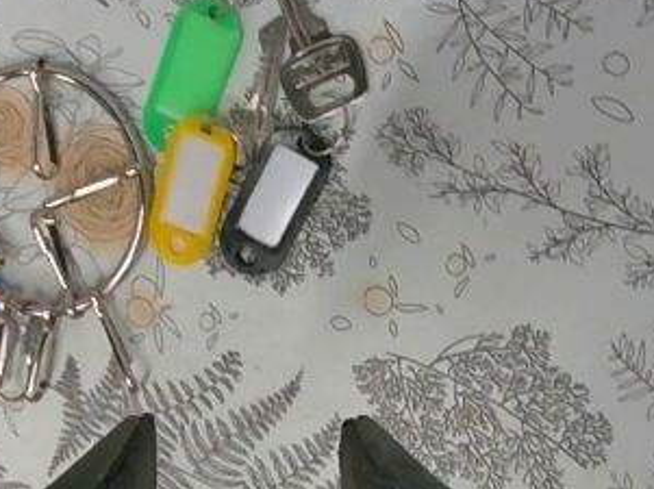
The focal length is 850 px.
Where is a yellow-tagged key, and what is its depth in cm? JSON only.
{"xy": [190, 198], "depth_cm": 26.6}
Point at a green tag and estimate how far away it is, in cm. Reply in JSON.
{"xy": [194, 66], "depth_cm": 25.7}
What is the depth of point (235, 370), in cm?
28.0
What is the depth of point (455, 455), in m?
0.259
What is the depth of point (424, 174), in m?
0.243
